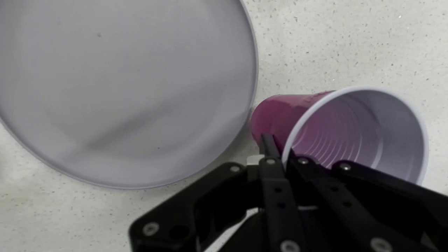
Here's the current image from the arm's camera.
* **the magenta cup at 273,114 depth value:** 0.19 meters
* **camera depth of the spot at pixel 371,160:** 0.17 meters
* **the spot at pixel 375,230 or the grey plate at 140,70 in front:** the spot at pixel 375,230
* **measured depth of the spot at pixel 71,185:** 0.29 meters
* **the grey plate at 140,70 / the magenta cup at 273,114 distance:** 0.15 meters
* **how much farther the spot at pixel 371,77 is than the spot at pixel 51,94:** 0.05 meters
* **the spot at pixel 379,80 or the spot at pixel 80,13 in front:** the spot at pixel 80,13
